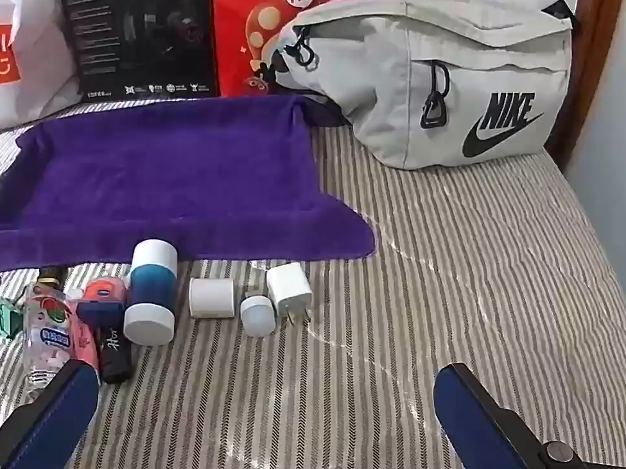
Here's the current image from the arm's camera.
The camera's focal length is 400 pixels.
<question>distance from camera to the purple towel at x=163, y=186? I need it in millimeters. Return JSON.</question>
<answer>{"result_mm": 386}</answer>
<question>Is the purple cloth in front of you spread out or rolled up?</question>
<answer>Spread out</answer>
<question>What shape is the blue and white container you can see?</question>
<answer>Cylindrical</answer>
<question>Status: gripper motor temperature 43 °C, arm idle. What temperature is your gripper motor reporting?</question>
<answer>My gripper motor is reporting 43 °C.</answer>
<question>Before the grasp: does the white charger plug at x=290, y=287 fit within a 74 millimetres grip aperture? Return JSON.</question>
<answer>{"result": true}</answer>
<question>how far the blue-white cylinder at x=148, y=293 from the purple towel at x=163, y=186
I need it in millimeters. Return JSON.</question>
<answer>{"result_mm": 154}</answer>
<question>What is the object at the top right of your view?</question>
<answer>A light-coloured Nike bag</answer>
